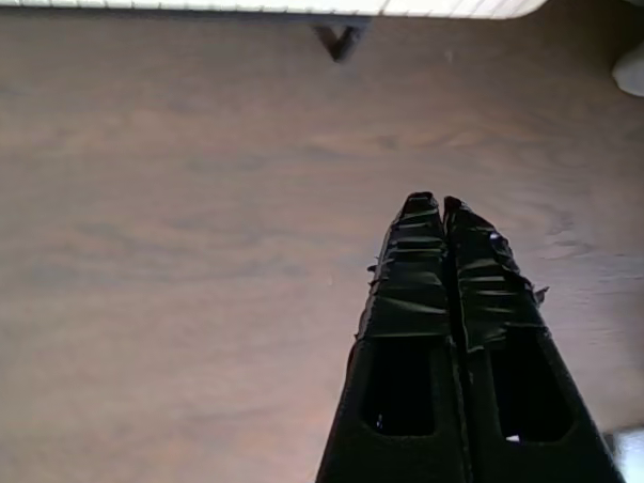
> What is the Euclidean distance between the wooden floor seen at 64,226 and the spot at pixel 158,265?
~9.3 centimeters
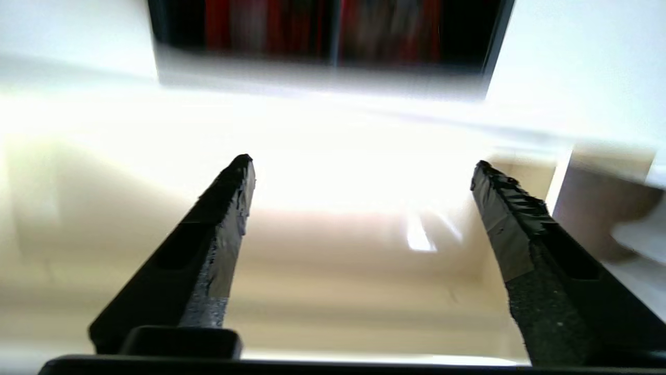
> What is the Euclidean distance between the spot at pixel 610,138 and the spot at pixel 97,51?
~35.5 centimeters
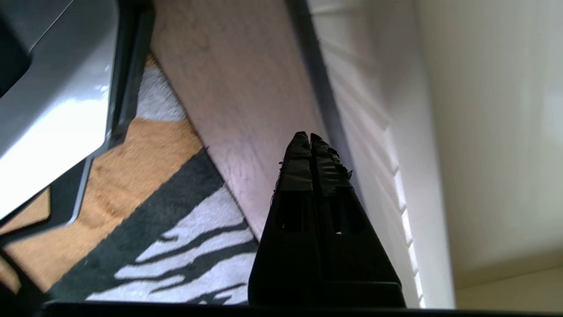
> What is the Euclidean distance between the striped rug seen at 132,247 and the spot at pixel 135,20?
~55.0 centimeters
